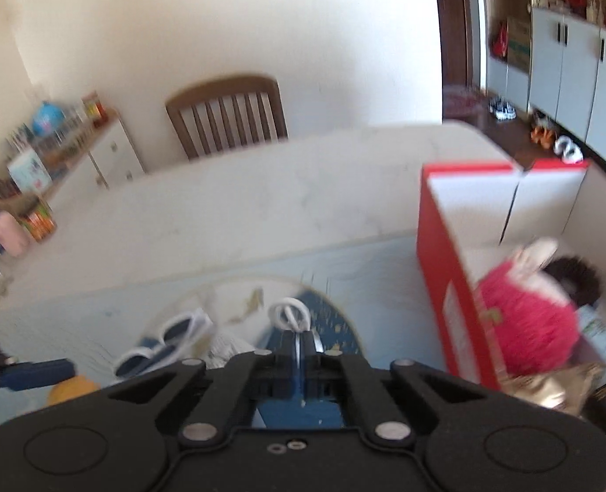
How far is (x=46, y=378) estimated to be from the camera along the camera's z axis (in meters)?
0.15

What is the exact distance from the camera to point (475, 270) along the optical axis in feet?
0.98

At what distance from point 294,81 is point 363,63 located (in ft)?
0.87

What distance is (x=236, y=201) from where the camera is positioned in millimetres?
466

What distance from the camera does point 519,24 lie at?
158.7 centimetres

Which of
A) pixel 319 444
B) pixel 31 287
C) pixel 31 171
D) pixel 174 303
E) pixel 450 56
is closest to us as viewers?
pixel 319 444

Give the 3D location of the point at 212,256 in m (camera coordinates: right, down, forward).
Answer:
(-0.111, 0.013, 0.391)

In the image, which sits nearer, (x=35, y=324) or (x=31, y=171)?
(x=35, y=324)

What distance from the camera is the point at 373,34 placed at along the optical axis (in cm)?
98.2

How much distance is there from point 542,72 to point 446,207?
236.2cm

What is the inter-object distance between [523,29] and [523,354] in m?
2.63

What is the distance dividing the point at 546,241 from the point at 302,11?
1062mm

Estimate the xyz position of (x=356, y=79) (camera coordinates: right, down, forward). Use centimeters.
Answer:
(20.1, -62.5, 110.4)

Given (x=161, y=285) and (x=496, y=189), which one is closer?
(x=496, y=189)

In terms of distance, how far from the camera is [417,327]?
27.3cm

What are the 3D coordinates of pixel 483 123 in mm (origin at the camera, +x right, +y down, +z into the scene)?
(1354, -936, 2075)

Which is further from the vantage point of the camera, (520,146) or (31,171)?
(520,146)

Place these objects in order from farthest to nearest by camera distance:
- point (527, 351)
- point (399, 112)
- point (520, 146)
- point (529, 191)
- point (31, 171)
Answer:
point (520, 146), point (399, 112), point (31, 171), point (529, 191), point (527, 351)

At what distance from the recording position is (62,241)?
510 mm

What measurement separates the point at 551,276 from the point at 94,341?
50.4cm

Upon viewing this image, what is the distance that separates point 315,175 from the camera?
475mm

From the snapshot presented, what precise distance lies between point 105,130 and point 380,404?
4.071 feet

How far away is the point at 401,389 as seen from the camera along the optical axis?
8.1cm
